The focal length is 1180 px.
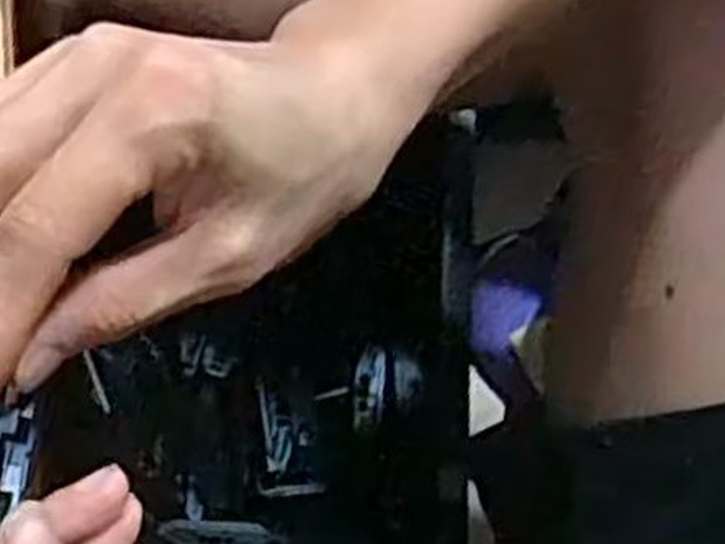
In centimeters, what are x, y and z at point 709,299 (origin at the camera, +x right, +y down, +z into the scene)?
(10.8, 0.8, 40.2)

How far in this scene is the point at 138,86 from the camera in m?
0.23

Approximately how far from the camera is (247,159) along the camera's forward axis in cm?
24.9

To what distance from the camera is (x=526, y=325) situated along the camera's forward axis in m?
0.66

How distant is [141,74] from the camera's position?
23.4 centimetres

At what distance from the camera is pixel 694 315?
1.327ft

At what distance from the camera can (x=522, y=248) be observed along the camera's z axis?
2.241 ft

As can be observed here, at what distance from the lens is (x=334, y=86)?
10.78 inches

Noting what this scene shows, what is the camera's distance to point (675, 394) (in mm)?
409

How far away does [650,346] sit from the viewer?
414 mm

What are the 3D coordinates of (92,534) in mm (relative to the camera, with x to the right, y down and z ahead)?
(-63, 61, 271)

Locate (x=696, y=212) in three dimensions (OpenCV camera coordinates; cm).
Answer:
(10.3, -1.9, 40.1)
